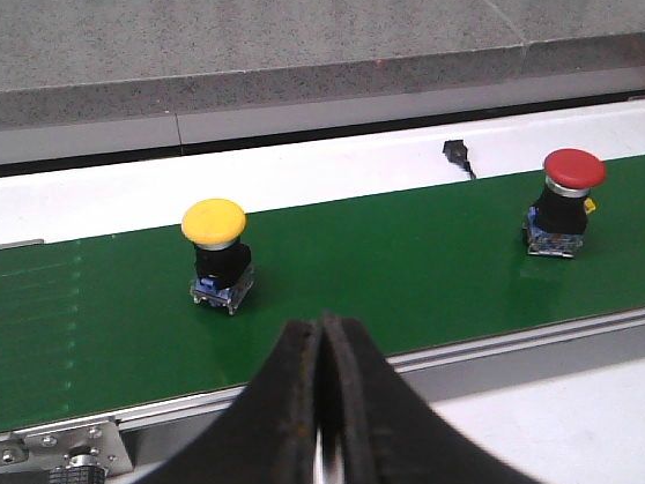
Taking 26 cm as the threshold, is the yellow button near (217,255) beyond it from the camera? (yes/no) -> Yes.
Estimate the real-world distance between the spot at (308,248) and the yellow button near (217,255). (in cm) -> 9 cm.
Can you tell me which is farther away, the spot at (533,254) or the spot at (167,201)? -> The spot at (167,201).
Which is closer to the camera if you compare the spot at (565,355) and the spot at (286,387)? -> The spot at (286,387).
